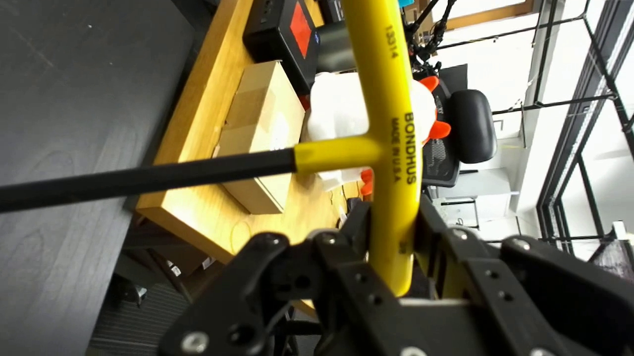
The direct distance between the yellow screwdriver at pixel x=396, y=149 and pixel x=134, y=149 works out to 0.24 m.
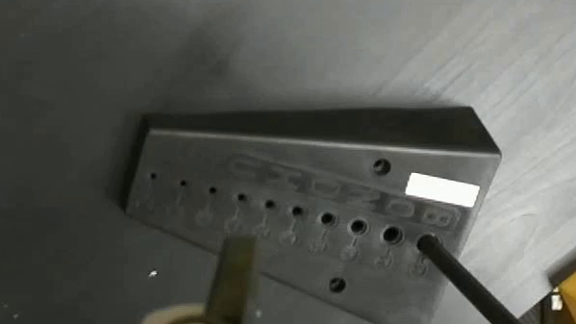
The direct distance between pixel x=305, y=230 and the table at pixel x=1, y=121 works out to 0.17 m.
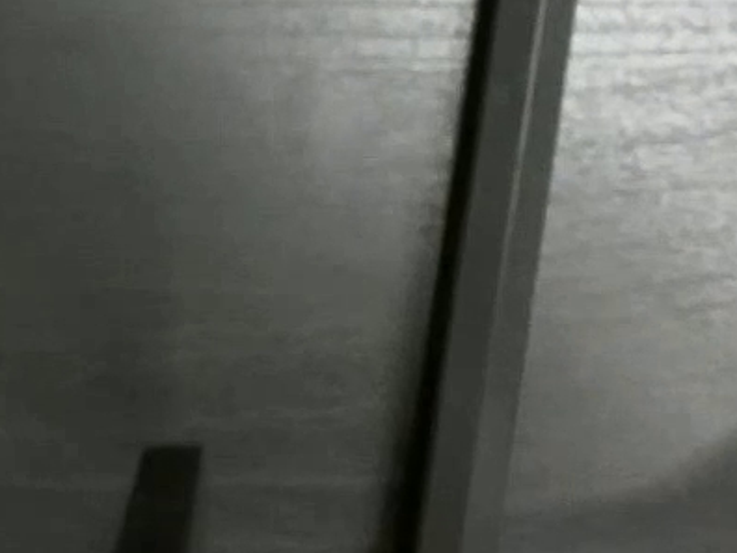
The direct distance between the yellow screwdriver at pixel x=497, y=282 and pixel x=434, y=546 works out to 0.03 m.
